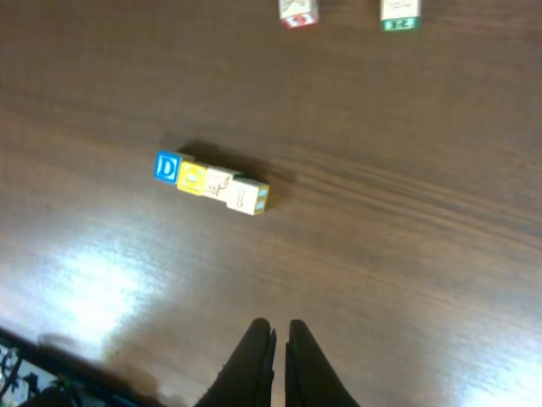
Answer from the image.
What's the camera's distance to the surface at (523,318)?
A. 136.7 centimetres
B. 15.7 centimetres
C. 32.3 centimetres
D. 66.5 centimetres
C
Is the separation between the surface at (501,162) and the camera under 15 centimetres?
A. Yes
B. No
B
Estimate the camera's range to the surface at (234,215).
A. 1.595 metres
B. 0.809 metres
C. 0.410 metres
C
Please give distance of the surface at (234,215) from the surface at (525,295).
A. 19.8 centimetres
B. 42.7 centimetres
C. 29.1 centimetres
C
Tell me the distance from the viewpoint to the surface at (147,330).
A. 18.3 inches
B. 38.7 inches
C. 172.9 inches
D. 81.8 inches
A
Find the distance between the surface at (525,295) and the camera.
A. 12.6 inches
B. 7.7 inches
A
